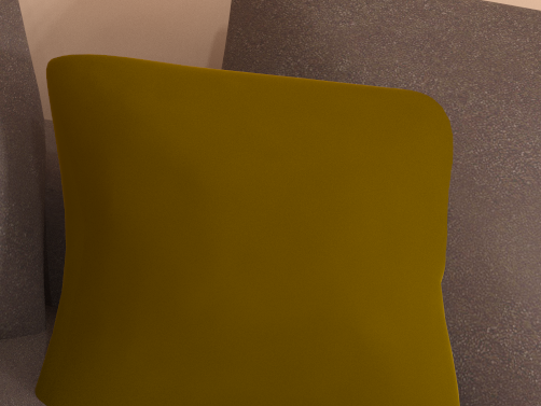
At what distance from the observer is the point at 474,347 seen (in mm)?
1296

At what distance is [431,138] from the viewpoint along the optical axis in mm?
1291

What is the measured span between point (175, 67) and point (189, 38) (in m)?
0.56

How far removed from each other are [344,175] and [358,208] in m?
0.05

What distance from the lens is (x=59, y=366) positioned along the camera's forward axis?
124 centimetres

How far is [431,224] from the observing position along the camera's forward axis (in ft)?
4.15

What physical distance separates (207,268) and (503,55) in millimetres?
544

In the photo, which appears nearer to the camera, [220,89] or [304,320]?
[304,320]

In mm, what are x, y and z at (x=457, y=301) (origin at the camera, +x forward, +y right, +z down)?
(1290, 248, 129)

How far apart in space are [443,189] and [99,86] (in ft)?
1.56

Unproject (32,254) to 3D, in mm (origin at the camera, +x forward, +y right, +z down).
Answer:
(1407, -351, 76)

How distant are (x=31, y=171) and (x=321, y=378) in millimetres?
538

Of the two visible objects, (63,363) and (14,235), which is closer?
(63,363)

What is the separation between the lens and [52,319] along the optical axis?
1467mm

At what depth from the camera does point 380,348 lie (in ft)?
3.91

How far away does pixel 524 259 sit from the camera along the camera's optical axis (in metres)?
1.28

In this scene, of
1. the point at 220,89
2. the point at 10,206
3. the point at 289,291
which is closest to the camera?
the point at 289,291

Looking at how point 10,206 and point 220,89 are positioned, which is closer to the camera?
point 220,89

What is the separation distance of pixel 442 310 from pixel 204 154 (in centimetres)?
38

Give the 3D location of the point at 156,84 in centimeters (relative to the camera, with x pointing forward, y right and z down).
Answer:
(123, -15, -15)

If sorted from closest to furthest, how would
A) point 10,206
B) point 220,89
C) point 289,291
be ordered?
point 289,291, point 220,89, point 10,206

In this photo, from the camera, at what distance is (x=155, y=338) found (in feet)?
3.87

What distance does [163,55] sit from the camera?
1831mm
